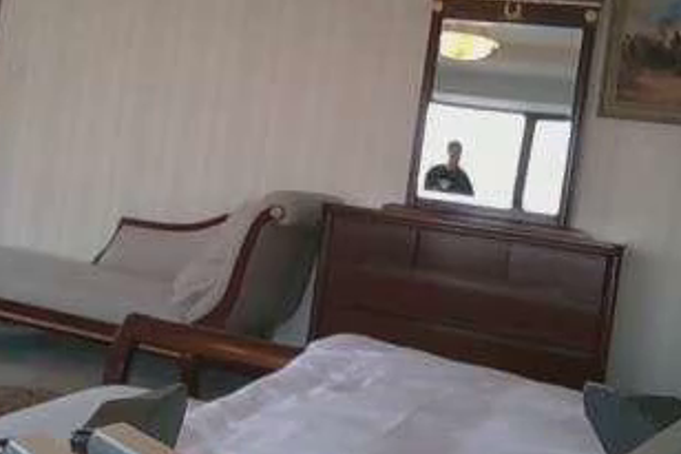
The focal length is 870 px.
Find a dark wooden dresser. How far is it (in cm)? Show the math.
Location: (516, 300)
Endpoints: (319, 266), (613, 315)
Apparent size = √((613 - 319)² + (315 - 266)²) = 298 px
True size ≈ 112.3 cm
Distance from the camera = focal length · true size / apparent size = 870 · 112.3 / 298 = 327.9 cm
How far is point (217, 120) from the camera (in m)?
4.114
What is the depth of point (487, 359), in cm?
324.8
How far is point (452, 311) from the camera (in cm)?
329.7
